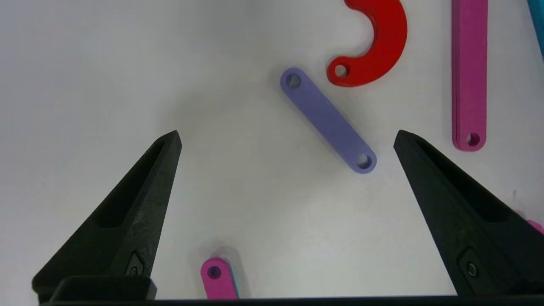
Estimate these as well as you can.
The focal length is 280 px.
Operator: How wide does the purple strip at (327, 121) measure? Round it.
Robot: Approximately 2 centimetres
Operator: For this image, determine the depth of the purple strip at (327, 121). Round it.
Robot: Approximately 18 centimetres
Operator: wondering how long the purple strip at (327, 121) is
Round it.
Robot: Approximately 9 centimetres
